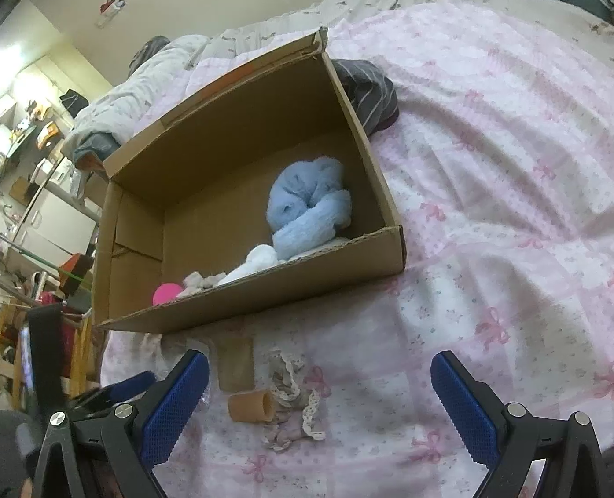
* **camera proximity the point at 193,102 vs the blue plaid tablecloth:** Not in frame
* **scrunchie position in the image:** 292,399
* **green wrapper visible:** No
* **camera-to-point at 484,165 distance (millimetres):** 207
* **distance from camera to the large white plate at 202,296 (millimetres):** Can't see any large white plate
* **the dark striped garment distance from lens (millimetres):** 258
